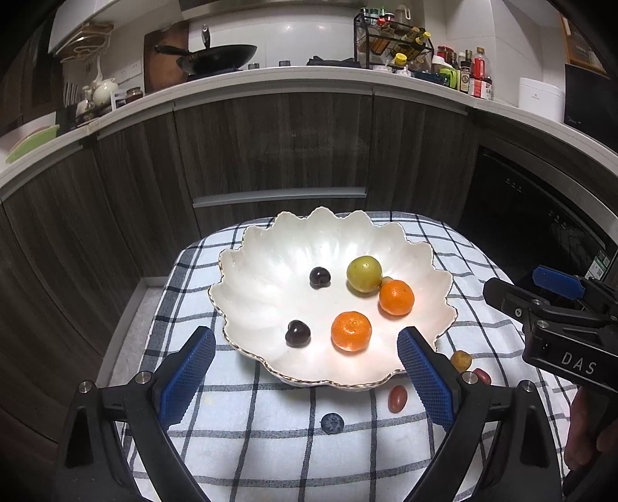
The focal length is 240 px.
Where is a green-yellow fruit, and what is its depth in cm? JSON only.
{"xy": [363, 270], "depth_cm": 29.7}
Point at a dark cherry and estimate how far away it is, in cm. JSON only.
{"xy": [299, 333], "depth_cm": 24.9}
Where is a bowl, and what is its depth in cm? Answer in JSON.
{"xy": [265, 290], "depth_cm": 32.2}
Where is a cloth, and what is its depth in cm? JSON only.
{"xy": [250, 438], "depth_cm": 17.9}
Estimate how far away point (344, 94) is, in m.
0.545
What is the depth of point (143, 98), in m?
0.453
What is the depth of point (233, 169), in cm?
67.8
